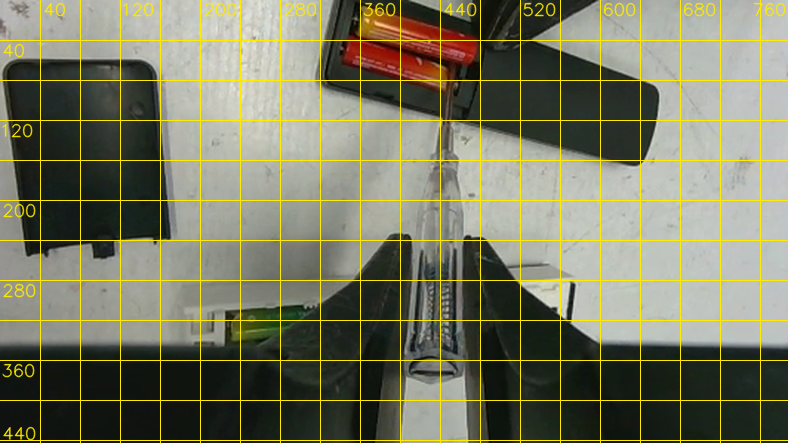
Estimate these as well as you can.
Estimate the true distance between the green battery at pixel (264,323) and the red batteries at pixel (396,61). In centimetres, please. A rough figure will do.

10 cm

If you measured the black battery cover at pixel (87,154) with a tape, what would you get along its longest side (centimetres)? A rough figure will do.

6 cm

